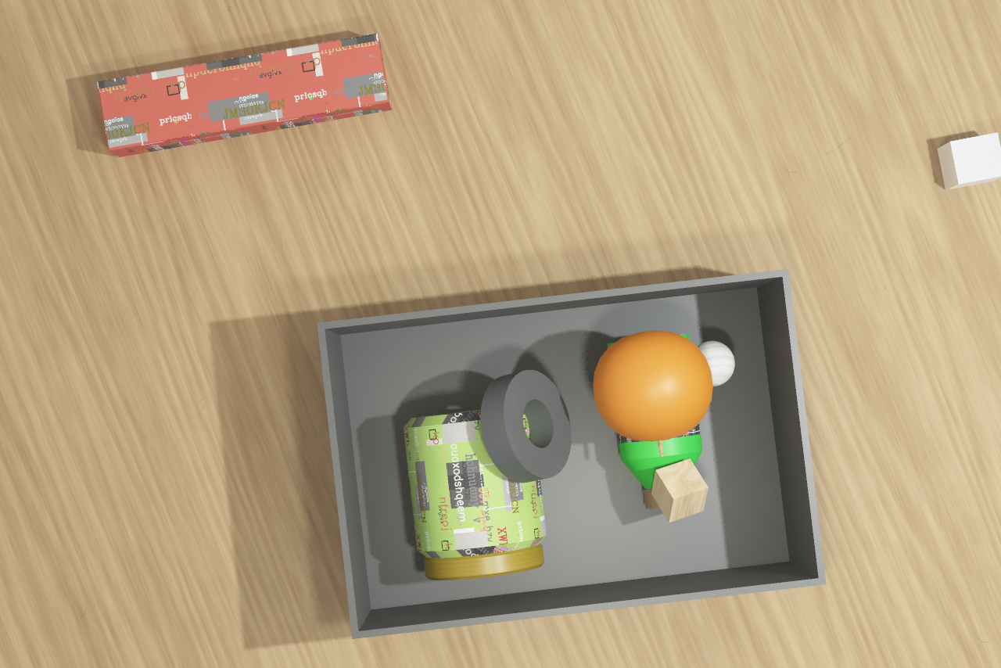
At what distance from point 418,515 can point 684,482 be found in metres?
0.18

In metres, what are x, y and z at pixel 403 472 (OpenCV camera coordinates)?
(-0.067, 0.096, 1.289)

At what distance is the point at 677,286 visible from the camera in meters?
1.18

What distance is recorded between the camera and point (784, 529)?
1.29 meters

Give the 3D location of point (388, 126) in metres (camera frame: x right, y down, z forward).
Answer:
(-0.078, -0.145, 1.299)

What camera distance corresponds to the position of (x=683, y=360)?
45.95 inches

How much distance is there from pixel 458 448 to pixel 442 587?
0.13 meters

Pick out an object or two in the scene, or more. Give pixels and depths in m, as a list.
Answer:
- cube (679, 490): 1.212 m

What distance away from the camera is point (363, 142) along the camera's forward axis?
129.9cm

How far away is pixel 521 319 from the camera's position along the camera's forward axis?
50.87 inches

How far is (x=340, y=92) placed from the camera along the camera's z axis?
1263 millimetres

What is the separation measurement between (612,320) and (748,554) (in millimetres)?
187

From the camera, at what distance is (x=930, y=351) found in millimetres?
1295

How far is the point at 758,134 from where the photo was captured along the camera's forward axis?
1.30 metres

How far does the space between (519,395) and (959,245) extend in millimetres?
340
